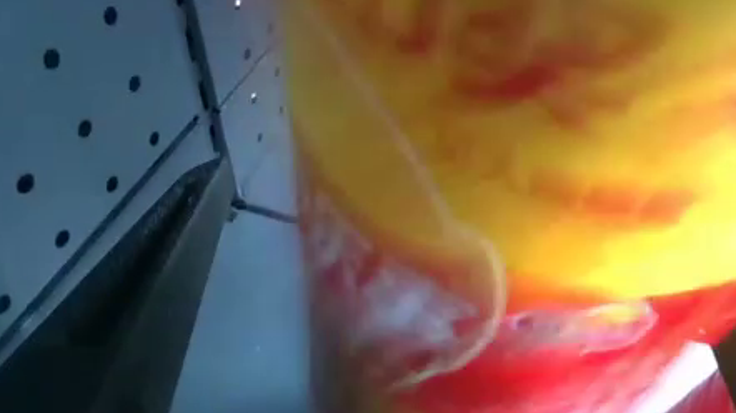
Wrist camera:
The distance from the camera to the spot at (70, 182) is 177 mm.
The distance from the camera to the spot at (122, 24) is 184 mm.
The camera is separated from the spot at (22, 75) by 152 mm.
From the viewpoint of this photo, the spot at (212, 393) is 211 mm away.
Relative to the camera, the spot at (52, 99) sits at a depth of 164 mm.
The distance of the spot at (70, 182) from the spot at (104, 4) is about 56 mm.
